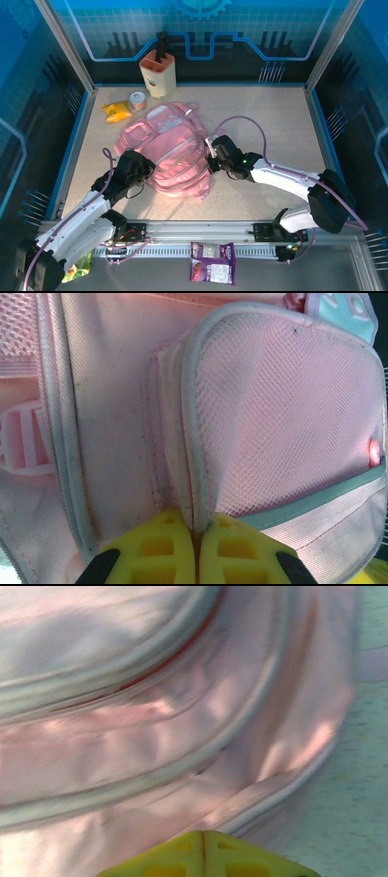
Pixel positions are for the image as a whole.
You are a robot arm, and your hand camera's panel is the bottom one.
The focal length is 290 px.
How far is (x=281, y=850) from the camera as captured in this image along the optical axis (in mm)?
181

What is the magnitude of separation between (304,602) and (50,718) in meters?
0.194

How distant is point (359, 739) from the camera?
0.196 meters

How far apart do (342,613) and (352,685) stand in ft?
0.196

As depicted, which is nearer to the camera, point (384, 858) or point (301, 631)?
point (384, 858)

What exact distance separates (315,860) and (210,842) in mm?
130

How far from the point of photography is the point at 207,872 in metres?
0.065

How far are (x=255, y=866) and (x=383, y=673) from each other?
20.0 cm

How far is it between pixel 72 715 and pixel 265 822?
13.4 cm

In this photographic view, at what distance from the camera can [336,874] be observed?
173mm

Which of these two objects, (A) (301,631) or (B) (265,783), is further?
(A) (301,631)

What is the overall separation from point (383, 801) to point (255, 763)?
0.086 meters

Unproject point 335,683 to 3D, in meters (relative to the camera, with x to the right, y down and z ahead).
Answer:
(0.100, -0.034, 0.202)

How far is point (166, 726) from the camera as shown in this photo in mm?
180

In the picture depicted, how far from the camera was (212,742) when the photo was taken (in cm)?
17.9

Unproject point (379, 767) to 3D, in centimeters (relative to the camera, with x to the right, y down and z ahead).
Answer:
(12.3, 2.4, 18.8)

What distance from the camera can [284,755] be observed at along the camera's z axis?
0.188 metres

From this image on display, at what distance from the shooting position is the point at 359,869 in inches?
6.75

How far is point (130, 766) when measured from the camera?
6.59 inches

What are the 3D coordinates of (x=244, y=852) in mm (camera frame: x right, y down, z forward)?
(13, 31, 74)
